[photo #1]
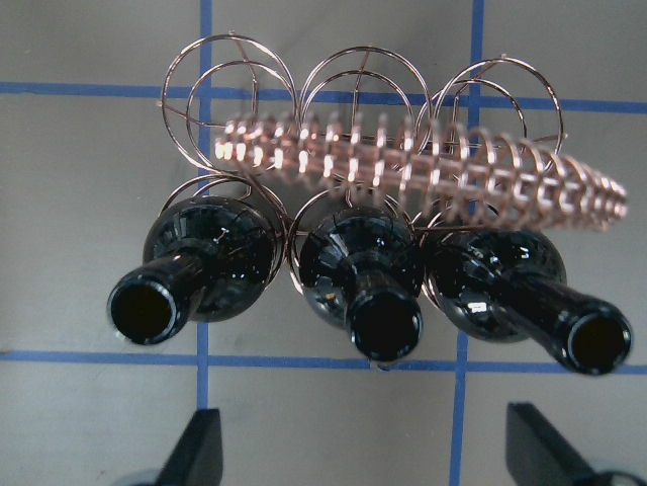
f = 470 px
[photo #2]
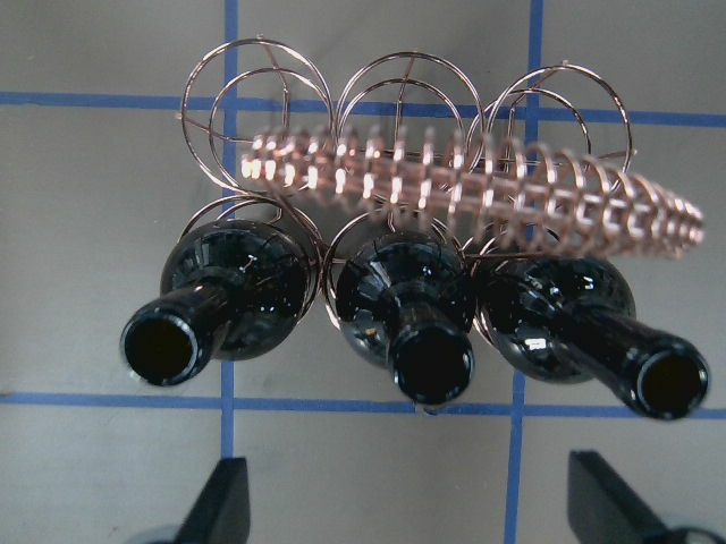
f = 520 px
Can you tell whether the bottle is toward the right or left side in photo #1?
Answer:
Left.
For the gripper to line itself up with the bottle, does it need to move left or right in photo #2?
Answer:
Left.
